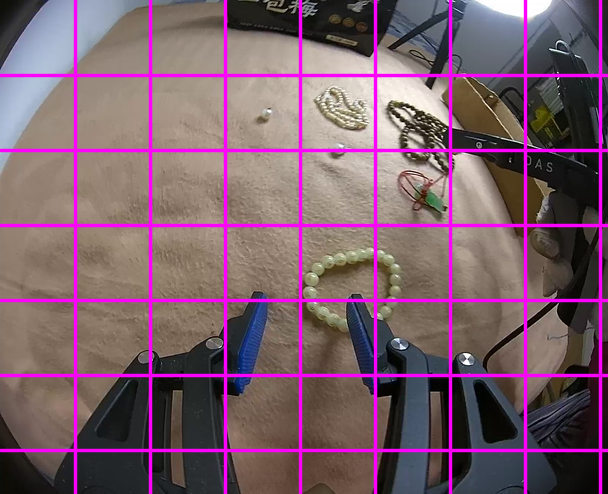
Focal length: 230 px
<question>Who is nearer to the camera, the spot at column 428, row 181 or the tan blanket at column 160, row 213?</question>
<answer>the tan blanket at column 160, row 213</answer>
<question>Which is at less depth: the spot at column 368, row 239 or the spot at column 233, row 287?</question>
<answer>the spot at column 233, row 287</answer>
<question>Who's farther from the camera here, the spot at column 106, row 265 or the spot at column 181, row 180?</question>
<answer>the spot at column 181, row 180</answer>
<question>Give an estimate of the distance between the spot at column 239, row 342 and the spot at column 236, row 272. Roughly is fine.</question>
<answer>2 inches</answer>
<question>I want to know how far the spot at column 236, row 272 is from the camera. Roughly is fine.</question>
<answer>5 inches</answer>
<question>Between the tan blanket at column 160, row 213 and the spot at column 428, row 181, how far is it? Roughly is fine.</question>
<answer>8 inches</answer>
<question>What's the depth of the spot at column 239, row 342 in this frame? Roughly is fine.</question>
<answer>3 inches</answer>
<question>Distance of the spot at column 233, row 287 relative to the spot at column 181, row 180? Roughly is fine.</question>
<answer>3 inches</answer>
